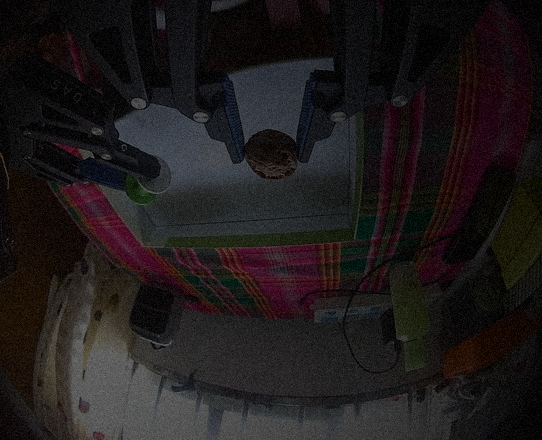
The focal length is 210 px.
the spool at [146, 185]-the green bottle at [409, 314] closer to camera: the spool
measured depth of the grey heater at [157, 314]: 13.3 inches
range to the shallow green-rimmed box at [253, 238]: 7.9 inches
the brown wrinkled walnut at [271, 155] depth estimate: 4.2 inches
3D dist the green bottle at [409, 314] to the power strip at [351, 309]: 5.0 inches
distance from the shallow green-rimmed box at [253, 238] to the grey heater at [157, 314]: 12.3 inches
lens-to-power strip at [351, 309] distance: 12.4 inches
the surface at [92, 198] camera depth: 9.2 inches
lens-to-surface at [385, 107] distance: 4.9 inches
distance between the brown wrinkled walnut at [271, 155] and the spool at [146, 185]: 4.2 inches
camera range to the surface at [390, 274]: 10.2 inches
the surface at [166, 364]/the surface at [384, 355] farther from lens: the surface at [166, 364]
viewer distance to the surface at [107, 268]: 22.1 inches
